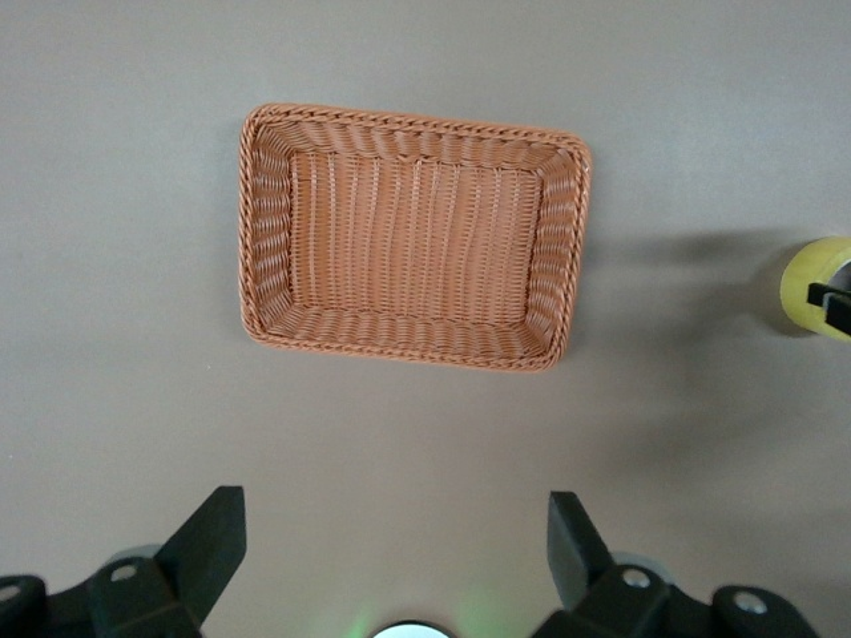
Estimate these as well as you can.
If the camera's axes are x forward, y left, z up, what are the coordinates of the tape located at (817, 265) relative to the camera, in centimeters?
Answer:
(54.3, -41.2, 6.3)
